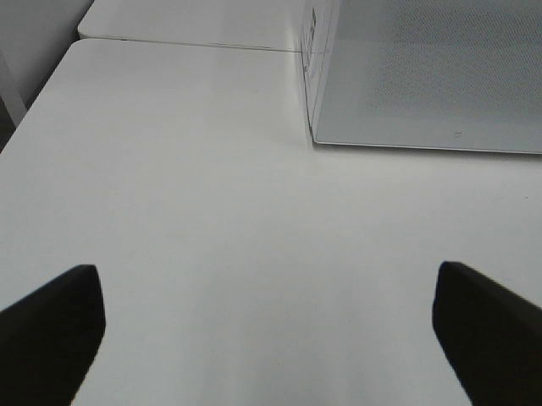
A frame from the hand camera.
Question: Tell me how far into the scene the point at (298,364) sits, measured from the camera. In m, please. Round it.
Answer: 0.34 m

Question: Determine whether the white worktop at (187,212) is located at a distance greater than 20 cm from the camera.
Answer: Yes

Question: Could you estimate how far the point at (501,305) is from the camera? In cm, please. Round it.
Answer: 9 cm

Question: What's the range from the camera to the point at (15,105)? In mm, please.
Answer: 581 mm

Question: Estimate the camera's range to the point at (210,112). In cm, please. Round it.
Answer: 57 cm

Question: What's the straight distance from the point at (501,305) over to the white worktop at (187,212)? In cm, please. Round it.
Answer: 38 cm

